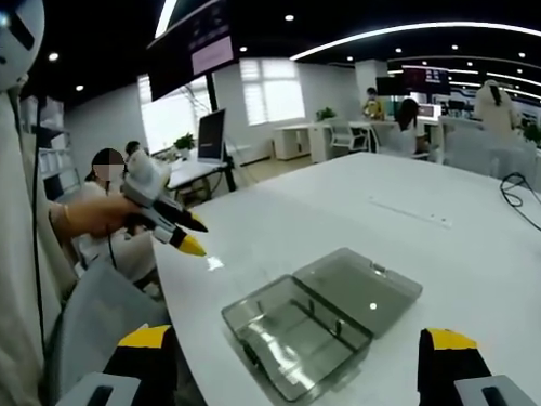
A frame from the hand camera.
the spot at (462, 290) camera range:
9.6 in
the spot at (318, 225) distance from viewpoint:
21.3 in
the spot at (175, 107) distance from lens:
167.5 in
